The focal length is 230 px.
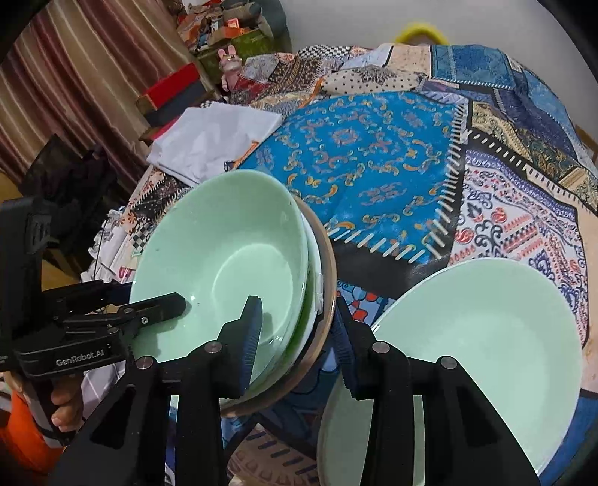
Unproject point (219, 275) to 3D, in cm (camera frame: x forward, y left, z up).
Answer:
(17.1, 6.2, -2.5)

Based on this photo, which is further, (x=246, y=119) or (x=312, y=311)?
(x=246, y=119)

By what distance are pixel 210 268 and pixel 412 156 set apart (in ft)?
0.709

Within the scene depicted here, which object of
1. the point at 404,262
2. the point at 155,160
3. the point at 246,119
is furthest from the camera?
the point at 155,160

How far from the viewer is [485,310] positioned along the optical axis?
101 mm

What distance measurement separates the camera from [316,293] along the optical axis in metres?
0.099

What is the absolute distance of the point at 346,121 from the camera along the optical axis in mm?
250

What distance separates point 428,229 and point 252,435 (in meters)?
0.185

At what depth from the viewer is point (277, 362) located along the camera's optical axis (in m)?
0.087

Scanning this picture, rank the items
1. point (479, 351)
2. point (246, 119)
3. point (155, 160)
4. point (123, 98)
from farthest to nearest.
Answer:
point (123, 98) → point (155, 160) → point (246, 119) → point (479, 351)

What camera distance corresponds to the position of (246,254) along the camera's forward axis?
0.543 feet

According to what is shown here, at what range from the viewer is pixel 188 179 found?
1.851 ft

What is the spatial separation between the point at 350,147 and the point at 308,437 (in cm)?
25.3

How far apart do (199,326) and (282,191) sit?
11.6 cm

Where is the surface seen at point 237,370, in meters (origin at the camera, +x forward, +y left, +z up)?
(0.069, 0.021, -0.044)

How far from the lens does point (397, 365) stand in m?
0.066

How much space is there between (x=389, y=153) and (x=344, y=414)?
0.735 feet

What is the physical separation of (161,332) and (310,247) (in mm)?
130

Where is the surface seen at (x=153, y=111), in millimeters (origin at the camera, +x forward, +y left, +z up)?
(686, 582, 539)

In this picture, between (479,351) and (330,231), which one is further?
(330,231)

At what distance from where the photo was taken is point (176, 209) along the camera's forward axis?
0.159 metres

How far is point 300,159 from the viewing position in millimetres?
231

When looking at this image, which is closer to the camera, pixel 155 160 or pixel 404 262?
pixel 404 262
